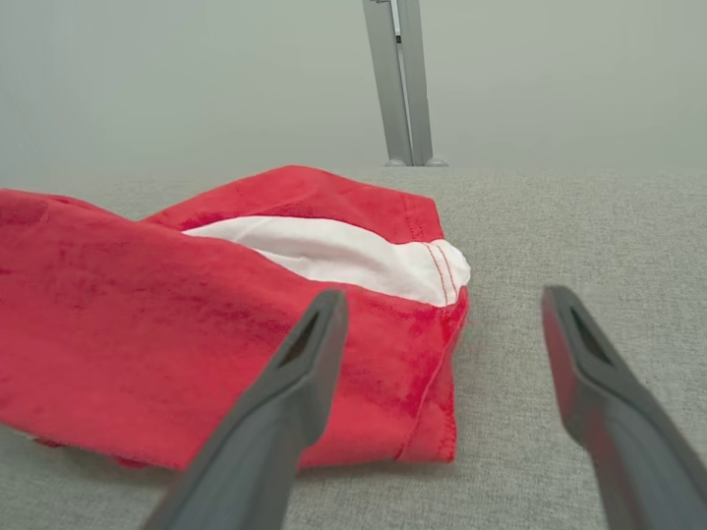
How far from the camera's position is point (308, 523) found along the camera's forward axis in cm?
18.4

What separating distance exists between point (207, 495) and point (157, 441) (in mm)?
145

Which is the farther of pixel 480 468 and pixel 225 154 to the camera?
pixel 225 154

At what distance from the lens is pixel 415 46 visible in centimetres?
68.4

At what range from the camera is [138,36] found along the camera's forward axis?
815 mm

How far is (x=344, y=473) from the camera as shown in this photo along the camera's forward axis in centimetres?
19.6

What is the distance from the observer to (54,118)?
38.09 inches

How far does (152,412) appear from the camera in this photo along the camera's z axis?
0.654ft

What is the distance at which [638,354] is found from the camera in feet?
0.69

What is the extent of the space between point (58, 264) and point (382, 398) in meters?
0.14

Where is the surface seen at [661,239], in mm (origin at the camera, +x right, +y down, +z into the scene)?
(189, -16, 276)

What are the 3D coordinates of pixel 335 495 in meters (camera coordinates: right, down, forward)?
(-0.006, 0.089, 0.190)

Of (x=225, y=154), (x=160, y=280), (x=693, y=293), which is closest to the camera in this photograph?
(x=160, y=280)

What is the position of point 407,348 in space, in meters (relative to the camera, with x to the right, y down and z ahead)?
(0.022, 0.034, 0.200)

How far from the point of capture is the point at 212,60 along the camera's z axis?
799mm

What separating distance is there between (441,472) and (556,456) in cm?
4.5

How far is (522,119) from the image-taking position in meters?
0.69

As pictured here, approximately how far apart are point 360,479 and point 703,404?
0.14m

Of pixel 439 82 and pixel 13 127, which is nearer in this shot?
pixel 439 82

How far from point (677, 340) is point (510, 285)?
0.287 feet

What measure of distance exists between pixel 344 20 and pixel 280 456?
2.376 feet

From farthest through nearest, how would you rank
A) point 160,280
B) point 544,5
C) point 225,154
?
point 225,154 → point 544,5 → point 160,280

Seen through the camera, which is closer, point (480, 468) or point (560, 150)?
point (480, 468)
